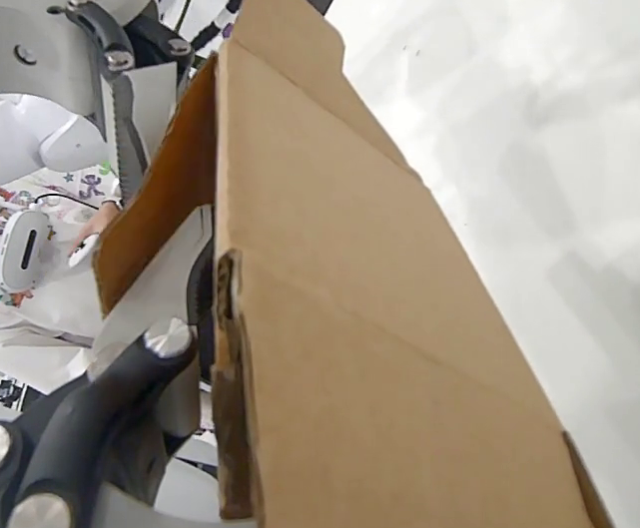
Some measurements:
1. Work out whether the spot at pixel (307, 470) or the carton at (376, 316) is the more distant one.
the carton at (376, 316)
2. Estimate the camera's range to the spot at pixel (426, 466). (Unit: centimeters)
about 6.8 cm
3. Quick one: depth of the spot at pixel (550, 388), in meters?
about 0.239 m
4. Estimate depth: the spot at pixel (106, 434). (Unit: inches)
about 2.7 in
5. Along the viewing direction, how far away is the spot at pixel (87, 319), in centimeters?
about 85.9 cm
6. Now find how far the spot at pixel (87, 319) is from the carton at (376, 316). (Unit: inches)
about 35.7 in
